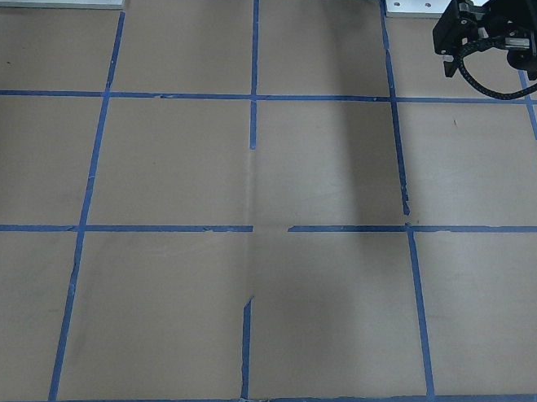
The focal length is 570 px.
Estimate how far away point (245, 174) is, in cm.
89.5
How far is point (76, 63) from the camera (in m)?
0.988
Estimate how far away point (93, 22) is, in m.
1.039
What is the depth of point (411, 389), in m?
0.749
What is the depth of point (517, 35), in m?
0.533
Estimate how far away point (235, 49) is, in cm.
101.8
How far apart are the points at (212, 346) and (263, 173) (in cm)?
27.0
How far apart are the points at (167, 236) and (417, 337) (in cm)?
38.5
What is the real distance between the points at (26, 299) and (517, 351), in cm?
68.1
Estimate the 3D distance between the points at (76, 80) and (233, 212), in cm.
37.2
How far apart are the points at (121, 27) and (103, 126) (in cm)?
21.2
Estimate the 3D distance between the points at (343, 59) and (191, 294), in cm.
48.9
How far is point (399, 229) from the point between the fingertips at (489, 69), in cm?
32.7
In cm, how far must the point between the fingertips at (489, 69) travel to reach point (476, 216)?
32.9
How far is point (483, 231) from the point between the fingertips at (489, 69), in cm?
33.7
